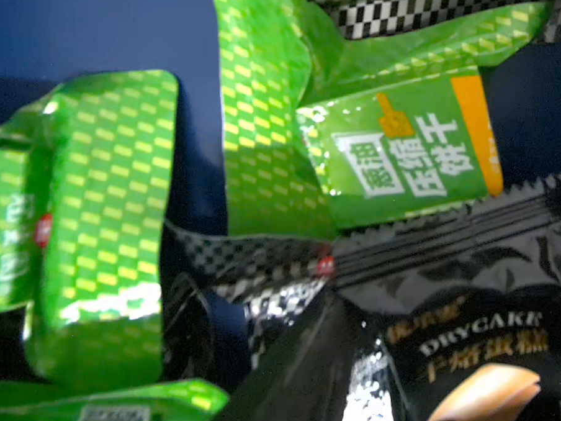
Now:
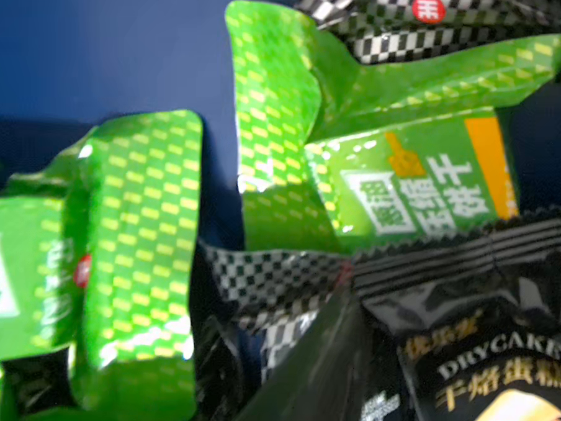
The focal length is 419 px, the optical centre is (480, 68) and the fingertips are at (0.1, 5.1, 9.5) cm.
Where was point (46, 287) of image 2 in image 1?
[4, 242]
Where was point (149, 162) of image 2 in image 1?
[120, 120]
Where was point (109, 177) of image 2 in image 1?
[77, 133]
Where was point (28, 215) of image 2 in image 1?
out of view
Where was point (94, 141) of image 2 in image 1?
[61, 98]
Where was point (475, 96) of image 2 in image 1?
[459, 60]
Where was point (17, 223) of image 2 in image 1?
out of view
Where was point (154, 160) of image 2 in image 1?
[125, 118]
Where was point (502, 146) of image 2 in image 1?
[486, 105]
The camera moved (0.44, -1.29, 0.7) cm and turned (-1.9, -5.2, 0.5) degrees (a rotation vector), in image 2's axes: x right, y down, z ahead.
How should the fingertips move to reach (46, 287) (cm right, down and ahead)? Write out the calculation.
Same point in image 1: (4, 242)
Lens distortion: small
Corrected for the turn = (4, 242) rotated by (1.9, 5.2, -0.5) degrees = (89, 215)
Parallax in y = 215 − 287 = -72 px
Pixels from centre = 215 − 68 = 147 px
Depth = (focal length × move down − pixels from centre × move ahead) ÷ parallax = (419 × (-1.29) − 147 × 0.7) ÷ (-72) = (-540.51 − 102.9) ÷ (-72) = -643.41 ÷ (-72) = 8.9 cm
Right of the camera ≈ -9.3 cm
Down from the camera ≈ 4.4 cm
From the fingertips = (right, down, depth) − fingertips = (-9.3, 4.4, 8.9) − (0.1, 5.1, 9.5) = (-9.4, -0.7, -0.6) cm
Between the fingers? no
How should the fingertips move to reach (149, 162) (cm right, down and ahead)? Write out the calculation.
Same point in image 1: (120, 120)
Lens distortion: small
Corrected for the turn = (120, 120) rotated by (1.9, 5.2, -0.5) degrees = (183, 106)
Parallax in y = 106 − 162 = -56 px
Pixels from centre = 106 − 68 = 38 px
Depth = (focal length × move down − pixels from centre × move ahead) ÷ parallax = (419 × (-1.29) − 38 × 0.7) ÷ (-56) = (-540.51 − 26.6) ÷ (-56) = -567.11 ÷ (-56) = 10.1 cm
Right of the camera ≈ -8.0 cm
Down from the camera ≈ 2.1 cm
From the fingertips = (right, down, depth) − fingertips = (-8.0, 2.1, 10.1) − (0.1, 5.1, 9.5) = (-8.1, -3.0, 0.6) cm
Between the fingers? no
